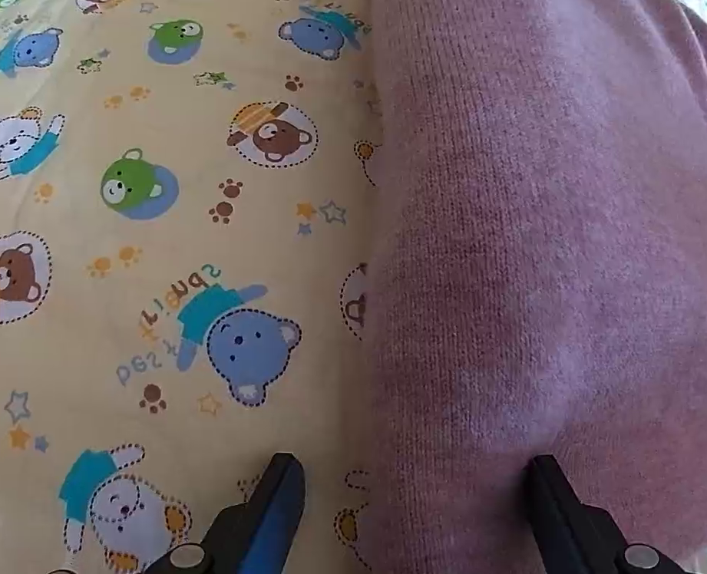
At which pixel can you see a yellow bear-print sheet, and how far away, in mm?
[38, 211], 125 mm
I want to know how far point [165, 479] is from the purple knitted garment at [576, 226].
About 117 mm
